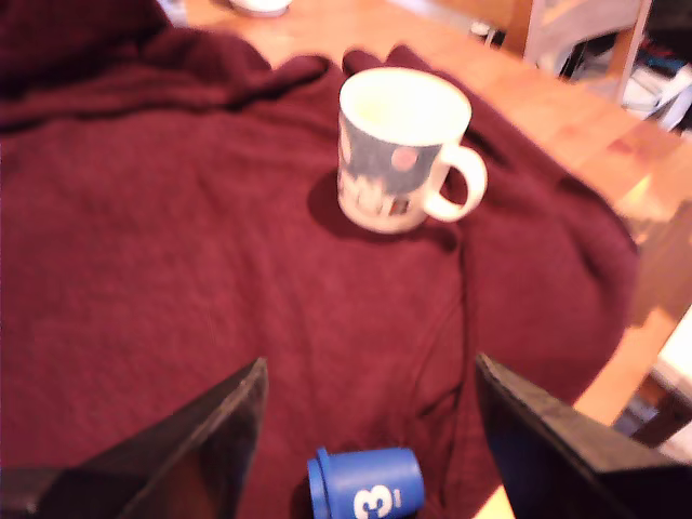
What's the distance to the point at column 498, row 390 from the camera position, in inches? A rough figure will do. 4
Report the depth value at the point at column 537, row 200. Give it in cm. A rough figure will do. 36
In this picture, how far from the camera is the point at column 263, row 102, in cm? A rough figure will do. 43
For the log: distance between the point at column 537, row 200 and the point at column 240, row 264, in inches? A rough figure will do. 9
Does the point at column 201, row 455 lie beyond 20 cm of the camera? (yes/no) no
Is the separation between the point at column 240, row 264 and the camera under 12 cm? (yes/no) no
